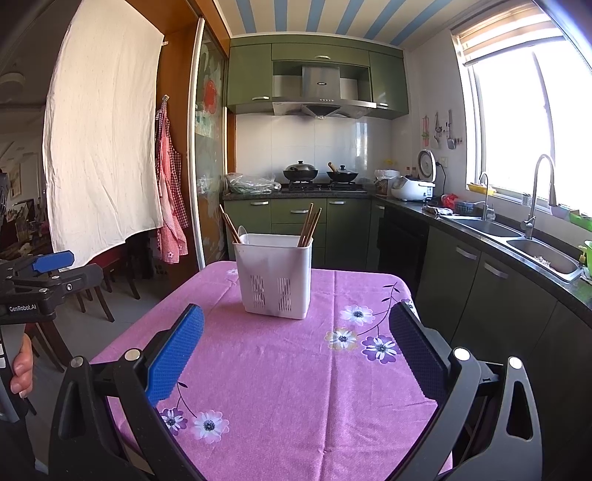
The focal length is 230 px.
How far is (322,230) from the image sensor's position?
1967mm

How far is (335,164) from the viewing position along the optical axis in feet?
7.544

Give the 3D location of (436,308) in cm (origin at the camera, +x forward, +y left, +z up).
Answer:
(96.0, -72.1, -32.5)

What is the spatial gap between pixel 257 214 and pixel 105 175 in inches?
50.13

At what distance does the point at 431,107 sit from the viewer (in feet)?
4.850

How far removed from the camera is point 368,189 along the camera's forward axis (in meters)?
2.038

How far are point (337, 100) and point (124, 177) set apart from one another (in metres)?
1.745

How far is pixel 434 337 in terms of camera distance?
0.246 ft

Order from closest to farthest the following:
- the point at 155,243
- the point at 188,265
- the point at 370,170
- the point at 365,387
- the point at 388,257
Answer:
the point at 365,387 → the point at 155,243 → the point at 188,265 → the point at 388,257 → the point at 370,170

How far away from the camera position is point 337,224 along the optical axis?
194.9cm

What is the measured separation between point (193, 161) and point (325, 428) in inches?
54.00

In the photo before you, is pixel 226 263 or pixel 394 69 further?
pixel 394 69

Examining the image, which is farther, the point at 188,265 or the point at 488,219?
the point at 188,265

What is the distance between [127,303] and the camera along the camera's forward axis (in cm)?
157.8

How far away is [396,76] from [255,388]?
8.391 ft

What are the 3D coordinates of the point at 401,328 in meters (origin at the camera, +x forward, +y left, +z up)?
(0.095, -0.051, -0.040)

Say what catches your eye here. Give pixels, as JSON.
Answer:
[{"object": "pale spoon", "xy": [241, 233]}]

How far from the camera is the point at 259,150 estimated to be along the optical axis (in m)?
2.231
